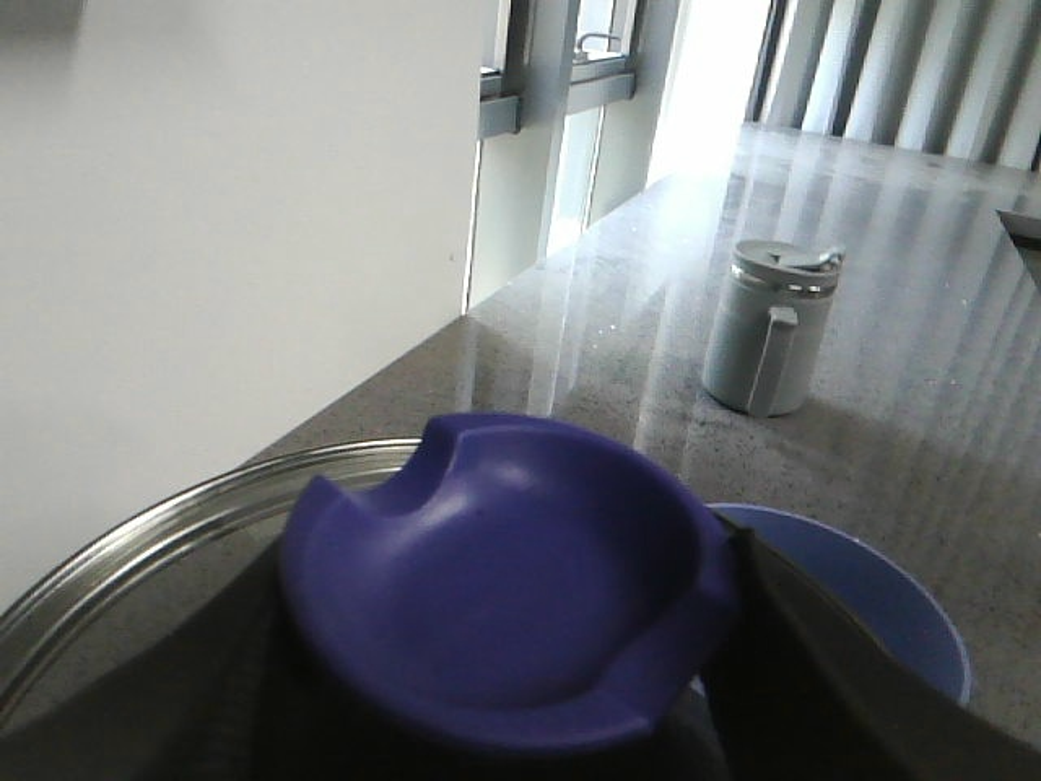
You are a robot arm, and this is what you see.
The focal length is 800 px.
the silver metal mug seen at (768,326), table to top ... 0.124 m
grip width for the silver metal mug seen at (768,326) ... 0.080 m
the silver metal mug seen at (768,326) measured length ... 0.140 m
